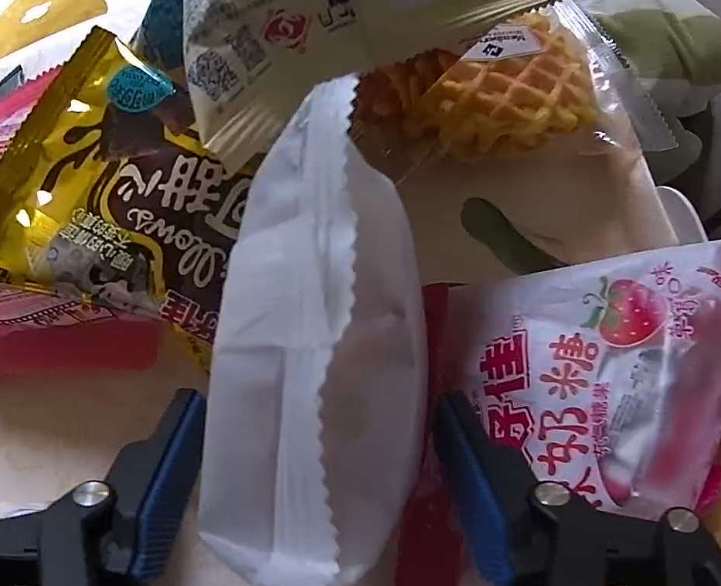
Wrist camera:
Camera distance of the surface at (x=58, y=140) in inches? Somewhere near 4.4 inches.
Please tell me whether the surface at (x=11, y=101) or the surface at (x=711, y=407) is farther from the camera. I think the surface at (x=11, y=101).
What's the camera's distance to the surface at (x=525, y=8) in inches? Approximately 4.5 inches.
Which is nearer in depth, the surface at (x=667, y=254) or the surface at (x=49, y=371)? The surface at (x=667, y=254) is in front.
Next, the distance between the surface at (x=49, y=371) and the surface at (x=711, y=407). Give it in inches. They're about 8.6 inches apart.
What's the spatial distance between the surface at (x=11, y=101) and the surface at (x=58, y=140) in inches? It comes to 1.8 inches.
What's the distance from my viewpoint to the surface at (x=454, y=533) in inches? Somewhere near 4.9 inches.
